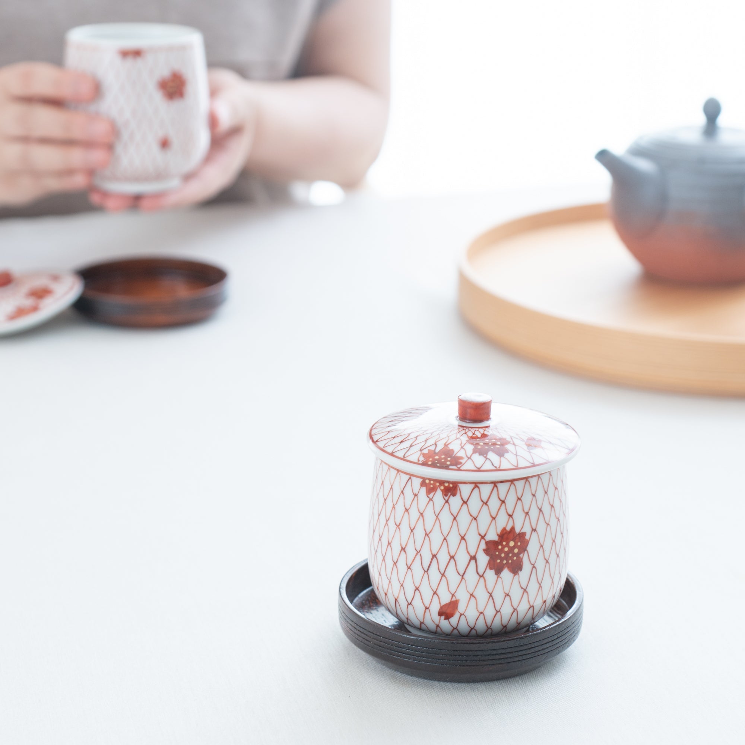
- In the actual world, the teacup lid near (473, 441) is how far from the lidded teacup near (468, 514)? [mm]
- It comes to 28 mm.
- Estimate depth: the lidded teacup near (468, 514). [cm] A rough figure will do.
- 53 cm.
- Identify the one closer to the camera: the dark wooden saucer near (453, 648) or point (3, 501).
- The dark wooden saucer near (453, 648) is in front.
